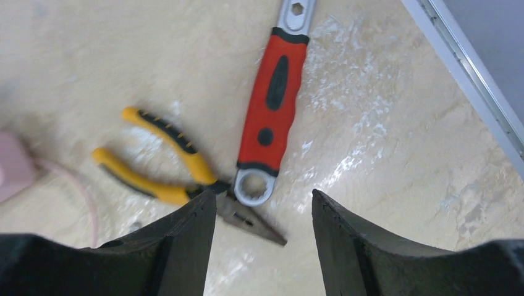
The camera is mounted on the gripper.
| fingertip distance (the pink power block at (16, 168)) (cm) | 17.2 |
